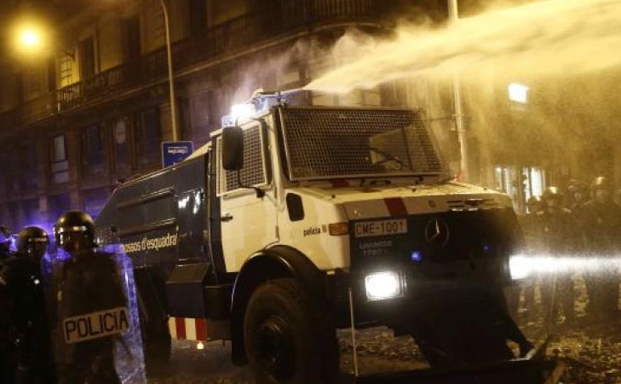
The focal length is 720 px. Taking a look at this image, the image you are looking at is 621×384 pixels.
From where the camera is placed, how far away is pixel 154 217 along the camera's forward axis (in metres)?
8.87

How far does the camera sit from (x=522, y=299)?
12149 millimetres

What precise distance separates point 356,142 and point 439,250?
1.54 m

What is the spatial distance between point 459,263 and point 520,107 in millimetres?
18602

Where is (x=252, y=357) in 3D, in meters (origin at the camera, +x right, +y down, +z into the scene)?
(-0.54, 1.53, 6.62)

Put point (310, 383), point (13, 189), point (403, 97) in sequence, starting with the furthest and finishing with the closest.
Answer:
point (13, 189) > point (403, 97) > point (310, 383)

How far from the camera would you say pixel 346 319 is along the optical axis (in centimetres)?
618

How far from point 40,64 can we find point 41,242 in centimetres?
3097

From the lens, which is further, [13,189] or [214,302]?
[13,189]

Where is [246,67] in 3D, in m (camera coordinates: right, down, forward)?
(-2.05, -3.94, 22.91)

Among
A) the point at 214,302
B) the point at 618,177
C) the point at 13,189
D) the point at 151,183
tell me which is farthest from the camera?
the point at 13,189

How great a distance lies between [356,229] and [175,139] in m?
13.7

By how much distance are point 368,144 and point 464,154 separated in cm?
650

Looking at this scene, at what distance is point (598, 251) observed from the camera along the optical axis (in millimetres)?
10379

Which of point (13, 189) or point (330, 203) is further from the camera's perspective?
point (13, 189)

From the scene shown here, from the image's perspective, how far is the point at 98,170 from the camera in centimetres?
3061

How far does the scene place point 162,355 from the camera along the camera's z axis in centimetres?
920

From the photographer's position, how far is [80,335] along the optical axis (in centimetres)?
517

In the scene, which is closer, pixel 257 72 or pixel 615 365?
pixel 615 365

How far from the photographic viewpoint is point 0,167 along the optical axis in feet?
126

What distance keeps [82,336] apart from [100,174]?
26343mm

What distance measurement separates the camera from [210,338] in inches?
286

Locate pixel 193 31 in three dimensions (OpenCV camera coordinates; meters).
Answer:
(-4.23, -5.80, 25.93)
